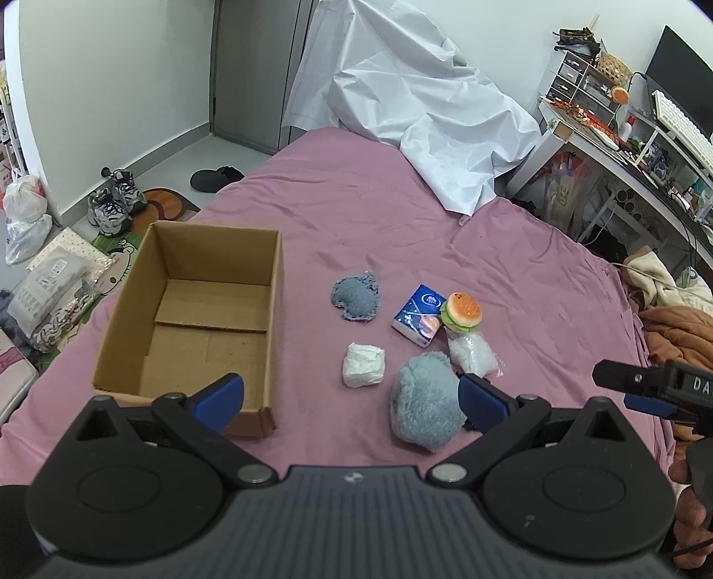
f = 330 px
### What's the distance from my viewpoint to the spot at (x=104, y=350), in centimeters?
The estimated depth of the spot at (x=104, y=350) from the camera is 22.6 cm.

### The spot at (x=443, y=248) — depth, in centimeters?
The z-distance from the camera to the spot at (x=443, y=248) is 52.3 cm.

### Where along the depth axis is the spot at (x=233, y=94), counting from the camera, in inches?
Measured from the camera, the spot at (x=233, y=94) is 51.9 in away.

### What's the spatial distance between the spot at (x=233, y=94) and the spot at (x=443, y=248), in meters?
Going straight from the spot at (x=233, y=94) to the spot at (x=443, y=248) covers 1.404 m.

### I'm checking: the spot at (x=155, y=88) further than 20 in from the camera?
yep

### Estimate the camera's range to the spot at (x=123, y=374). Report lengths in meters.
In this image, the depth of the spot at (x=123, y=374) is roughly 0.258 m.

